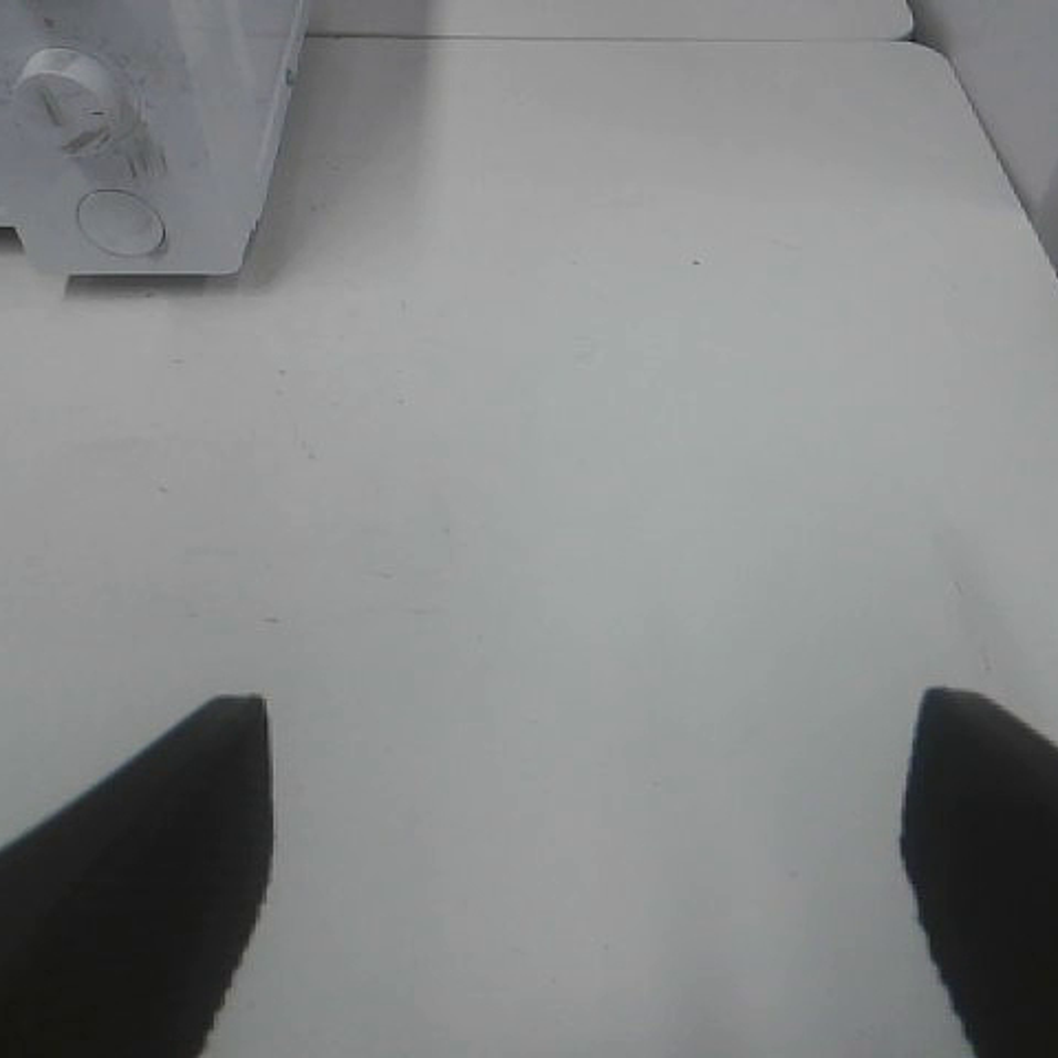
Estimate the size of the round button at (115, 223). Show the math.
True size ≈ 3.6 cm
Endpoints: (78, 223), (162, 223)
Size in pixels = 162 − 78 = 84 px
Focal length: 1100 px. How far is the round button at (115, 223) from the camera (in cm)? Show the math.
Distance = focal length × true size ÷ size in pixels = 1100 × 3.6 ÷ 84 = 47.1 cm
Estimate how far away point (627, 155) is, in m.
0.614
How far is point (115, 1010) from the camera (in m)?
0.082
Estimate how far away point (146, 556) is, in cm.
42.9
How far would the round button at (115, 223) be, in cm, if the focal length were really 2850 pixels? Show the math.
Distance = focal length × true size ÷ size in pixels = 2850 × 3.6 ÷ 84 = 122.1 cm
